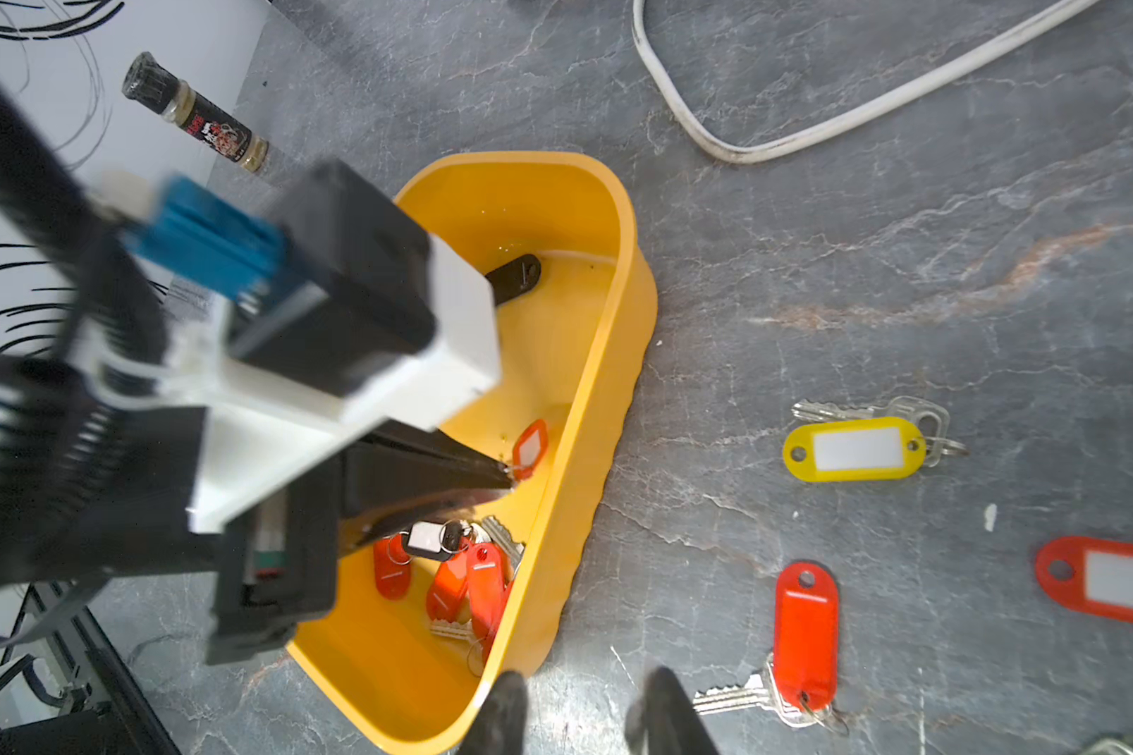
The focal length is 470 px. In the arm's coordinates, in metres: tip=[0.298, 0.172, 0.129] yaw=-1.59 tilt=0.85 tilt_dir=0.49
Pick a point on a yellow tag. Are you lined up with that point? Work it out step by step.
Yellow tag: pixel (853, 447)
Spot straight below the gripper: (728, 609)
Offset right in the image ≈ 0.053 m
Offset up in the image ≈ 0.059 m
Image right, in the arm's axes = (cos(yaw), sin(yaw)) = (cos(-1.59), sin(-1.59)) = (-0.019, -1.000)
Image up, in the arm's axes = (-sin(yaw), cos(yaw)) = (1.000, -0.019)
Move = offset right × image right + offset up × image up = 0.053 × (-0.019, -1.000) + 0.059 × (1.000, -0.019) = (0.058, -0.054) m
New position = tip + move = (0.298, 0.172) + (0.058, -0.054) = (0.356, 0.118) m
Distance to move = √(0.058² + (-0.054)²) = 0.079 m
Lined up (within 0.02 m)? 0.079 ≥ 0.02, so no
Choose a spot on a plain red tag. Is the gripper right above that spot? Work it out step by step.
Plain red tag: pixel (804, 636)
Spot straight below the gripper: (728, 609)
Offset right in the image ≈ 0.028 m
Offset up in the image ≈ -0.006 m
Image right, in the arm's axes = (cos(yaw), sin(yaw)) = (cos(-1.59), sin(-1.59)) = (-0.019, -1.000)
Image up, in the arm's axes = (-sin(yaw), cos(yaw)) = (1.000, -0.019)
Move = offset right × image right + offset up × image up = 0.028 × (-0.019, -1.000) + (-0.006) × (1.000, -0.019) = (-0.007, -0.028) m
New position = tip + move = (0.298, 0.172) + (-0.007, -0.028) = (0.291, 0.144) m
Distance to move = √((-0.007)² + (-0.028)²) = 0.029 m
Lined up (within 0.02 m)? 0.029 ≥ 0.02, so no
